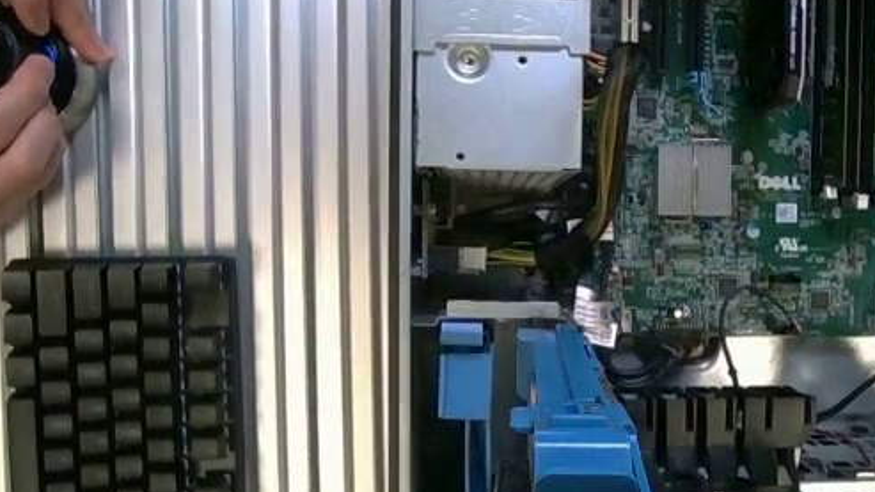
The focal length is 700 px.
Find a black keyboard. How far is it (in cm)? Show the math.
Position in the image: (123, 377)
Edges: (11, 474), (238, 465)
Apparent span = sqrt((238 - 11)^2 + (474 - 465)^2) = 227 px
Real span ≈ 12.3 cm
Distance from the camera = focal length * real span / apparent span = 700 * 12.3 / 227 = 37.9 cm
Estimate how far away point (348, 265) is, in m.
0.432
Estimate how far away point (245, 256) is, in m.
0.427
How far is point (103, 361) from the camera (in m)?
0.391
